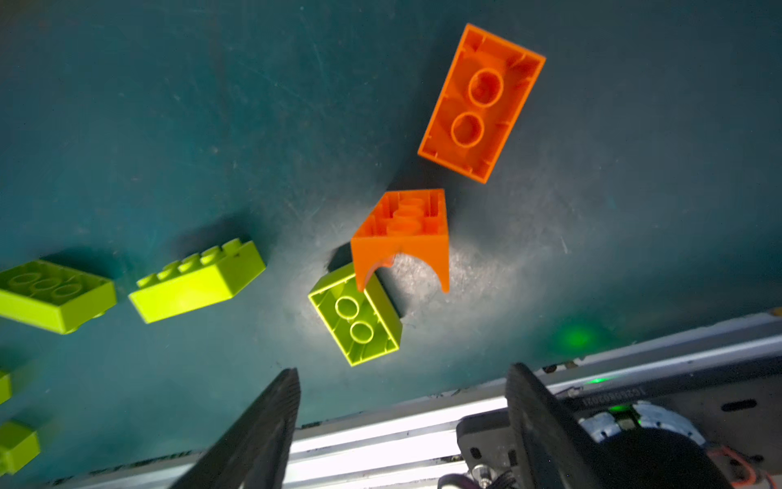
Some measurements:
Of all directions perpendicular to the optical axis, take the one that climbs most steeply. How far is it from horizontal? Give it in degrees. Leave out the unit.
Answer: 24
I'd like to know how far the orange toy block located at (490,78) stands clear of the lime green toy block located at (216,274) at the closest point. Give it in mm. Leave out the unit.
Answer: 112
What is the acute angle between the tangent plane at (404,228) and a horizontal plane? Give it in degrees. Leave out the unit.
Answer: 85
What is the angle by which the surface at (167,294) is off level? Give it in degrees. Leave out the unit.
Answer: 0
